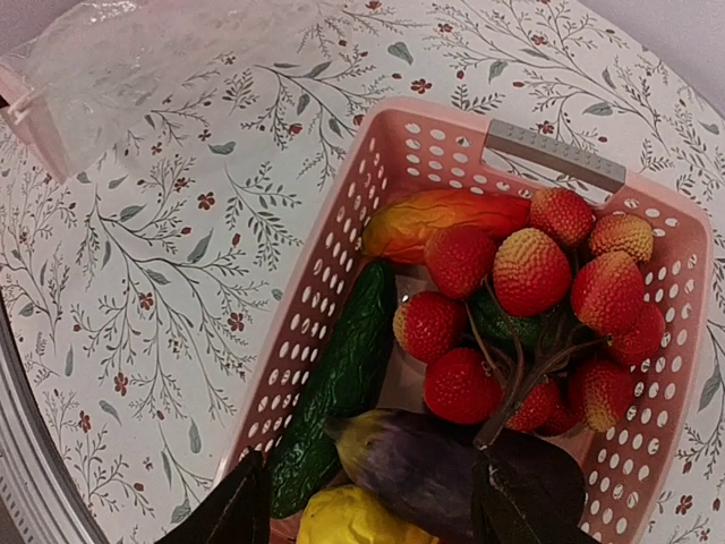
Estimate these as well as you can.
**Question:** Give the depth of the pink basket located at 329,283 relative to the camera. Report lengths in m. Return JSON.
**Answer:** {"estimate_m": 0.215}

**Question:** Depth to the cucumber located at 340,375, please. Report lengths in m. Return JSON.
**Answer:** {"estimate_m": 0.206}

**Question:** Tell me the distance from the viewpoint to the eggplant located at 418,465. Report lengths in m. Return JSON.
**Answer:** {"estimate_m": 0.165}

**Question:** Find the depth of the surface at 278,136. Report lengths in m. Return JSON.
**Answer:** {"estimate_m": 0.300}

